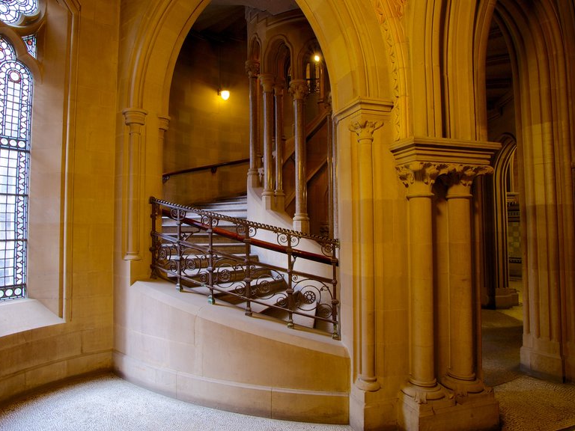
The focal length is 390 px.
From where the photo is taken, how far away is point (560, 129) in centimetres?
448

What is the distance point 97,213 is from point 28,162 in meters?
0.93

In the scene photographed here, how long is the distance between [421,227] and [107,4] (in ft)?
14.1

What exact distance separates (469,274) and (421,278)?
1.24ft

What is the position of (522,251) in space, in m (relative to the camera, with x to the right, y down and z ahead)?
(2.74, 0.42, 4.80)

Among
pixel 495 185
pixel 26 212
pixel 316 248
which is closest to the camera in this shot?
pixel 26 212

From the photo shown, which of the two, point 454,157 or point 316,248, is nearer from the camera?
point 454,157

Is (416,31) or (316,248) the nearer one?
(416,31)

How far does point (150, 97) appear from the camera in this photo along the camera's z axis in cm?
435

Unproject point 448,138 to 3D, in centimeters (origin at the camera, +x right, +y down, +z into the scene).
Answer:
(119, -57, 299)

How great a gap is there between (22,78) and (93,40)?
882 mm

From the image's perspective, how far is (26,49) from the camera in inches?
157

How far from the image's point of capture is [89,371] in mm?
4053

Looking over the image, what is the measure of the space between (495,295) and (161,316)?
279 inches

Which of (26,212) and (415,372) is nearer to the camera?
(415,372)

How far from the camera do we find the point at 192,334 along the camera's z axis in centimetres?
356

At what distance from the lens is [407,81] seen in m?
3.10

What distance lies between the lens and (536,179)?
14.9 ft

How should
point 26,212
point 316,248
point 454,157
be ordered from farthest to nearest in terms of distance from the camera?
point 316,248
point 26,212
point 454,157

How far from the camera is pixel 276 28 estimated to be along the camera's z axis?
6.82 meters

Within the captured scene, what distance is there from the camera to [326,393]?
3162 mm

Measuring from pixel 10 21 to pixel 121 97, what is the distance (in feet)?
4.37

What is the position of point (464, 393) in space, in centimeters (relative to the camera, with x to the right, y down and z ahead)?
(130, 133, 300)
